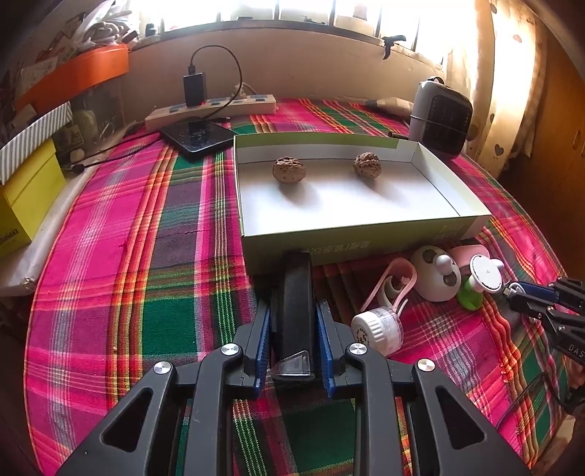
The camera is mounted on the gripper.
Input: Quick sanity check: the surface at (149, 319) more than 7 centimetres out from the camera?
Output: Yes.
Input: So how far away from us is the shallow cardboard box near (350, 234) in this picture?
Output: I'd estimate 13.2 centimetres.
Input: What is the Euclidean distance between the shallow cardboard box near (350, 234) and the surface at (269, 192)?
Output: It comes to 9.8 centimetres.
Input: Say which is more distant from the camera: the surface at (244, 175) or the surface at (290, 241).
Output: The surface at (244, 175), by depth.
